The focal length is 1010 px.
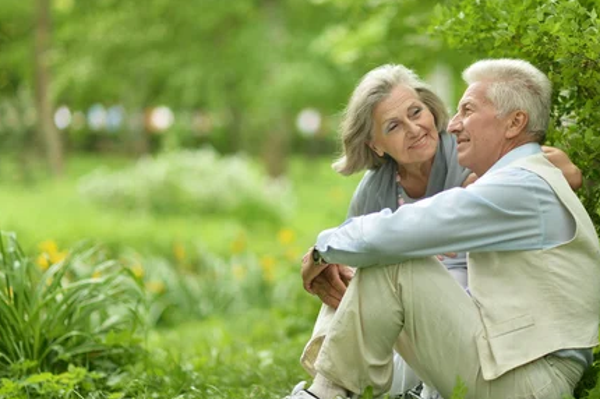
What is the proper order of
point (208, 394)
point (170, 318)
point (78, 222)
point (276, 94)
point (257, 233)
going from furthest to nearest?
point (276, 94)
point (257, 233)
point (78, 222)
point (170, 318)
point (208, 394)

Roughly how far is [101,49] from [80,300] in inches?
577

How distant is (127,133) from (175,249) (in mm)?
20479

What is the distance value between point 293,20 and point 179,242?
1115 centimetres

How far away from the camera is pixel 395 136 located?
159 inches

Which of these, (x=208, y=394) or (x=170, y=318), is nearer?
(x=208, y=394)

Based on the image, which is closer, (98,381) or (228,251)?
(98,381)

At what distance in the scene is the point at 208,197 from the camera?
13.1 m

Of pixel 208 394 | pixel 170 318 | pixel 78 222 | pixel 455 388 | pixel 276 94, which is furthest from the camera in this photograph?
pixel 276 94

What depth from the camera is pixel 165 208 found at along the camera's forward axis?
1299cm

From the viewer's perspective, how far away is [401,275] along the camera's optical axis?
3.31 metres

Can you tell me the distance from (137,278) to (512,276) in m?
2.49

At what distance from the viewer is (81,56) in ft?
64.4

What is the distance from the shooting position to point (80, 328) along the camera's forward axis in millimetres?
5126

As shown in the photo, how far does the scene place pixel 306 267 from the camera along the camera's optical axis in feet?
12.2

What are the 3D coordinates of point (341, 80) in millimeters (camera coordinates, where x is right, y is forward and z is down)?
(807, 19827, -2340)

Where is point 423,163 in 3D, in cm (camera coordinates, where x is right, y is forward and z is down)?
(50, 411, -15)

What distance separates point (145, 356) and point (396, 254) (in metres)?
2.16

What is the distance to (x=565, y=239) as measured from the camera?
3299 mm

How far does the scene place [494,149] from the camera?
3510 mm

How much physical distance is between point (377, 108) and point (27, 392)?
1960 millimetres

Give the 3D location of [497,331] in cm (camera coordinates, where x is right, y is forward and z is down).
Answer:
(64, 325, 43)

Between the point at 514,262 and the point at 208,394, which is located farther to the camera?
the point at 208,394
